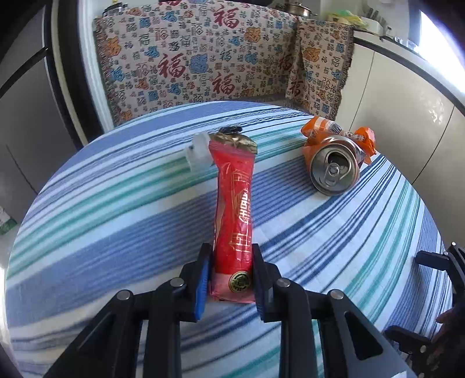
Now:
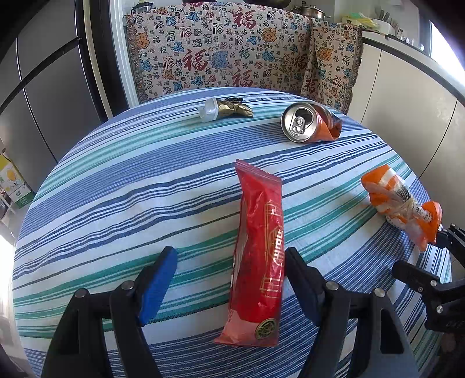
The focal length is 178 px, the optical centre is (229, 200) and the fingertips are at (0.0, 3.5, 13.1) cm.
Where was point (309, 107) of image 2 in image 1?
[343, 150]
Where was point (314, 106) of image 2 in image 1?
[346, 146]
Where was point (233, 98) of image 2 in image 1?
[229, 127]
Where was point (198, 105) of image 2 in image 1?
[180, 135]
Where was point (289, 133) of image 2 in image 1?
[318, 185]
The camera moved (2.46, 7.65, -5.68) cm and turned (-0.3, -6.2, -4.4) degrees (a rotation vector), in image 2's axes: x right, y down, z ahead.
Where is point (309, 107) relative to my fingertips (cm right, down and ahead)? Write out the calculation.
In image 1: (343, 150)
Lens distortion: large, but it has little effect on this depth
Corrected for the turn = (343, 150) rotated by (0.3, 6.2, 4.4) degrees = (376, 155)
Disparity in x = 376 − 309 = 67 px
Pixels from centre = 376 − 229 = 147 px
Depth = (focal length × move right − pixels from centre × move ahead) / disparity = (178 × 2.46 − 147 × (-5.68)) / 67 = (437.88 − (-834.96)) / 67 = 1272.84 / 67 = 19.0 cm
Right of the camera ≈ 10.3 cm
Down from the camera ≈ -11.9 cm
Offset = (right, down, depth) − fingertips = (10.3, -11.9, 19.0) − (0.0, 3.5, 13.1) = (10.3, -15.4, 5.9) cm
Between the fingers? no
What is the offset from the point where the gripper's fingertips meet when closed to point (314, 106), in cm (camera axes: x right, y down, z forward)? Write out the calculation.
In image 1: (346, 146)
Lens distortion: large, but it has little effect on this depth
Corrected for the turn = (346, 146) rotated by (0.3, 6.2, 4.4) degrees = (380, 151)
Disparity in x = 380 − 314 = 66 px
Pixels from centre = 380 − 229 = 151 px
Depth = (focal length × move right − pixels from centre × move ahead) / disparity = (178 × 2.46 − 151 × (-5.68)) / 66 = (437.88 − (-857.68)) / 66 = 1295.56 / 66 = 19.6 cm
Right of the camera ≈ 11.4 cm
Down from the camera ≈ -12.5 cm
Offset = (right, down, depth) − fingertips = (11.4, -12.5, 19.6) − (0.0, 3.5, 13.1) = (11.4, -16.0, 6.5) cm
Between the fingers? no
